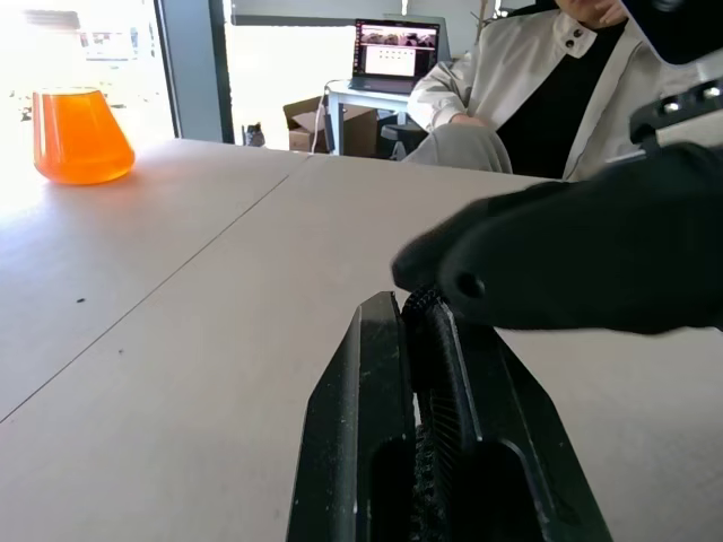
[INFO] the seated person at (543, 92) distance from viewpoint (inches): 37
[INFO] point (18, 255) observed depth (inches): 14
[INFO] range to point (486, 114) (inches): 40
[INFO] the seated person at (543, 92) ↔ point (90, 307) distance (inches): 38
